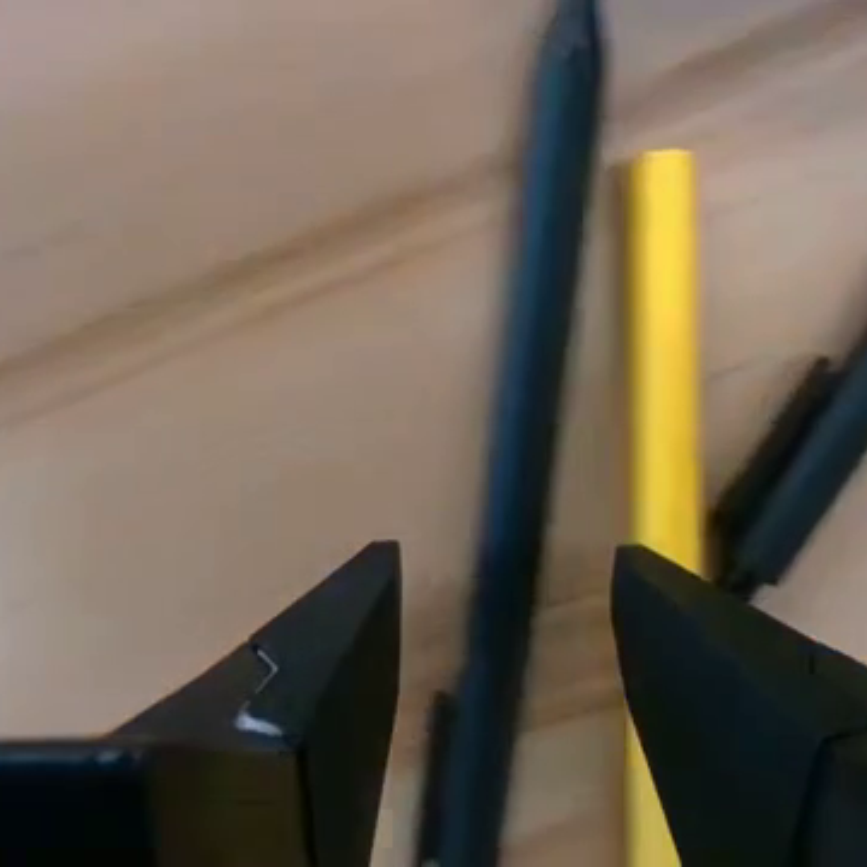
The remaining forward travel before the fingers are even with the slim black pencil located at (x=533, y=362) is 2.4cm.
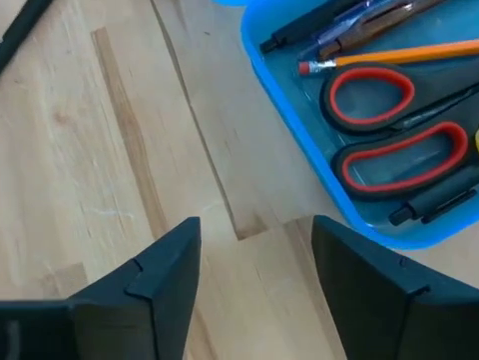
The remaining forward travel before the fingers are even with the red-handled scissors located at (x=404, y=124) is 6.9cm.
